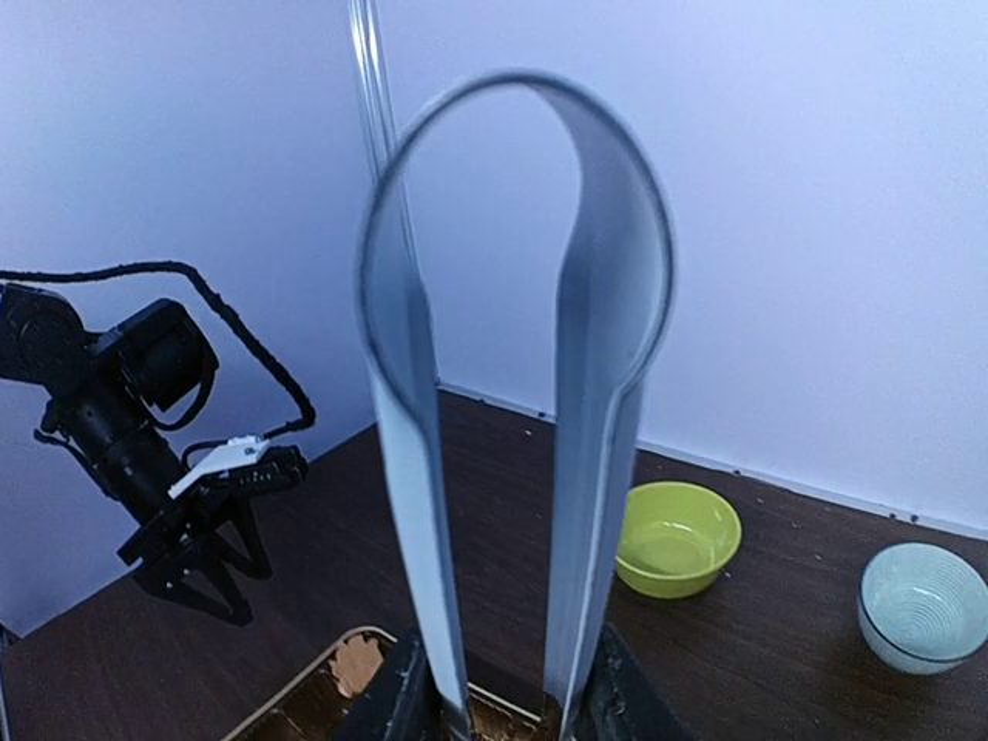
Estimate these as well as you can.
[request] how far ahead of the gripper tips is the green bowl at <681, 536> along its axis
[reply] roughly 268 mm
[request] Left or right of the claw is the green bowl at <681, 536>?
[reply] right
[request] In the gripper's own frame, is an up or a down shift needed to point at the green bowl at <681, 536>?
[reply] down
